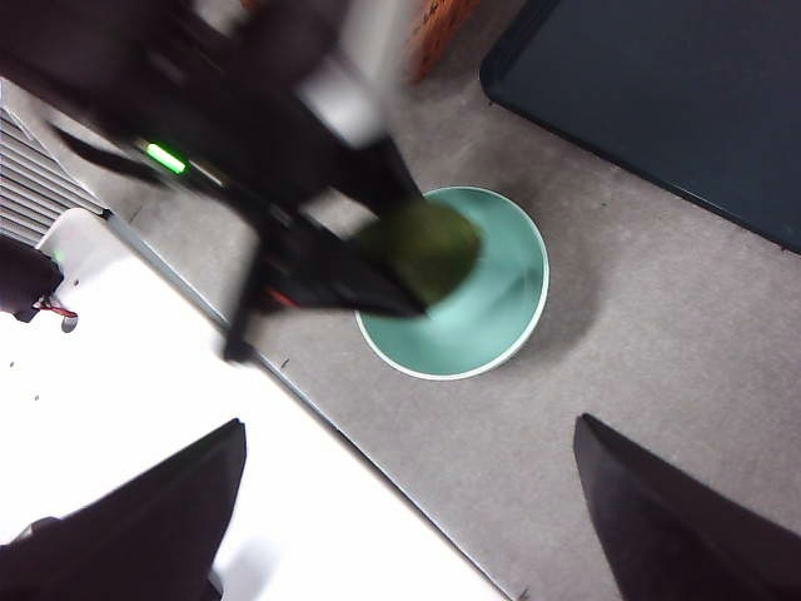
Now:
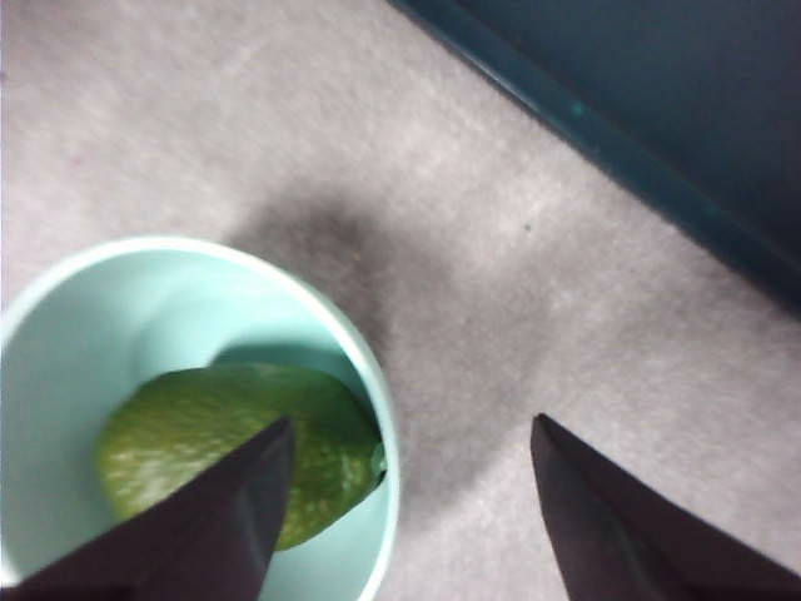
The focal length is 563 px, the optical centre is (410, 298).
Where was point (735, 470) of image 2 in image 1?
[731, 308]
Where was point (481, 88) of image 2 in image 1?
[576, 149]
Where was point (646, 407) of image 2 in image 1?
[676, 282]
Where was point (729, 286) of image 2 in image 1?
[710, 219]
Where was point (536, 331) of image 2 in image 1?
[613, 251]
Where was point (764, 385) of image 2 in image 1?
[738, 263]
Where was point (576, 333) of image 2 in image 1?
[634, 250]
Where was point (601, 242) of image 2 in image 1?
[642, 206]
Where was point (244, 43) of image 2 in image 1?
[464, 145]
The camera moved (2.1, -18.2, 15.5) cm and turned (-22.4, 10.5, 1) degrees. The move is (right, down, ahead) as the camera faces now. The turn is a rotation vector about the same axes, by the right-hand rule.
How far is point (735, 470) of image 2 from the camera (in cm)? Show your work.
In image 1: (731, 308)
Lens distortion: small
Corrected for the turn = (731, 308) rotated by (22.4, -10.5, -1) degrees = (621, 81)
Disparity in y = 81 − 470 = -389 px
Pixels from centre = 81 − 298 = -217 px
Depth = (focal length × move down − pixels from centre × move ahead) ÷ disparity = (563 × (-18.2) − (-217) × 15.5) ÷ (-389) = (-10246.6 − (-3363.5)) ÷ (-389) = -6883.1 ÷ (-389) = 17.7 cm
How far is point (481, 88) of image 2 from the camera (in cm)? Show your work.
In image 1: (576, 149)
Lens distortion: small
Corrected for the turn = (576, 149) rotated by (22.4, -10.5, -1) degrees = (485, -120)
Disparity in y = -120 − 88 = -208 px
Pixels from centre = -120 − 298 = -418 px
Depth = (focal length × move down − pixels from centre × move ahead) ÷ disparity = (563 × (-18.2) − (-418) × 15.5) ÷ (-208) = (-10246.6 − (-6479)) ÷ (-208) = -3767.6 ÷ (-208) = 18.1 cm
